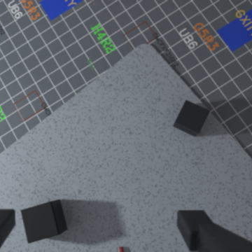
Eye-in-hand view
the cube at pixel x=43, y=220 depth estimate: 13 inches.
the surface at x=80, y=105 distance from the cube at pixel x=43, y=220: 6 inches.
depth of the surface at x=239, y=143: 15 inches.
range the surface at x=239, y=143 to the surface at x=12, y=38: 13 inches.
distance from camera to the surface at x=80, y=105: 16 inches.
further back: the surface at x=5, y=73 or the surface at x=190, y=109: The surface at x=5, y=73.
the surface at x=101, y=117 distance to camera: 15 inches.
